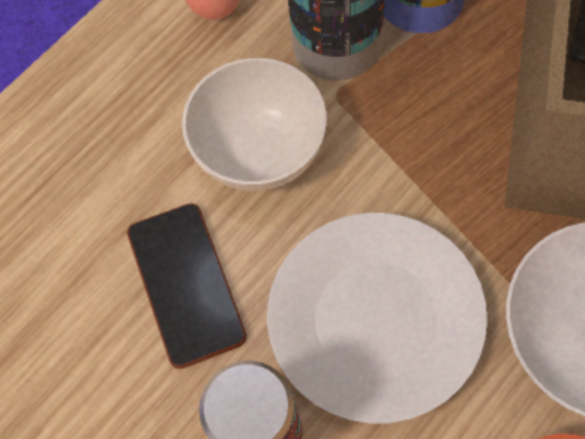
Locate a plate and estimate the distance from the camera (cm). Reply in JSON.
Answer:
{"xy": [377, 318], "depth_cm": 72.2}

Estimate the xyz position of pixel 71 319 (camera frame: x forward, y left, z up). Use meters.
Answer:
(0.742, 0.192, -0.088)

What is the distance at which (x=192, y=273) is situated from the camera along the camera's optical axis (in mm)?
743

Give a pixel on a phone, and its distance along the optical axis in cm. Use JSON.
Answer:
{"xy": [186, 286], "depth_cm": 73.9}

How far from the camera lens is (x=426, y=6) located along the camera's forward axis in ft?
2.623

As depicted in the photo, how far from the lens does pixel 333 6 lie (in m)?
0.718

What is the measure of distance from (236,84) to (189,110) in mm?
56

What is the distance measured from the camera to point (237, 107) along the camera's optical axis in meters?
0.801

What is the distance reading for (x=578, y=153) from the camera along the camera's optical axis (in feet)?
2.130

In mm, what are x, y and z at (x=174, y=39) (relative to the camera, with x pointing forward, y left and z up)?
(851, 116, 177)

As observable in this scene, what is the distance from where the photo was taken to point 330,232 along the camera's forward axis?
740mm

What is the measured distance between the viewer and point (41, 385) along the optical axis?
720mm

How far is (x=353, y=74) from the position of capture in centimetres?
81.6
